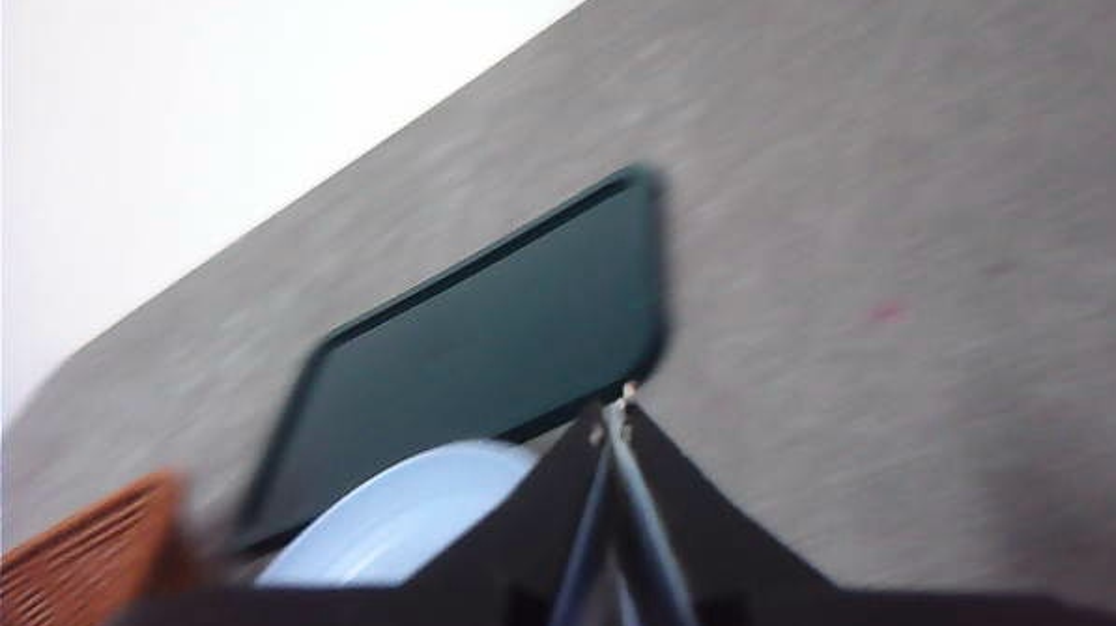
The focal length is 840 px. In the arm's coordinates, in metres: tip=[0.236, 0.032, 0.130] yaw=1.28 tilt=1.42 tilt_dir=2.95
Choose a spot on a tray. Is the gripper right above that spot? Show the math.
Tray: at (488, 341)
Where the gripper would land: below the picture
Offset right in the picture ≈ -0.144 m
Offset up in the picture ≈ 0.251 m
Picture right, in the arm's axes = (cos(yaw), sin(yaw)) = (cos(1.28), sin(1.28)) = (0.287, 0.958)
Picture up, in the arm's axes = (-sin(yaw), cos(yaw)) = (-0.958, 0.287)
Move = offset right * picture right + offset up * picture up = -0.144 * (0.287, 0.958) + 0.251 * (-0.958, 0.287) = (-0.282, -0.066) m
New position = tip + move = (0.236, 0.032) + (-0.282, -0.066) = (-0.046, -0.034) m
Distance to move = sqrt((-0.282)^2 + (-0.066)^2) = 0.290 m
Lined up (within 0.02 m)? 0.290 >= 0.02, so no
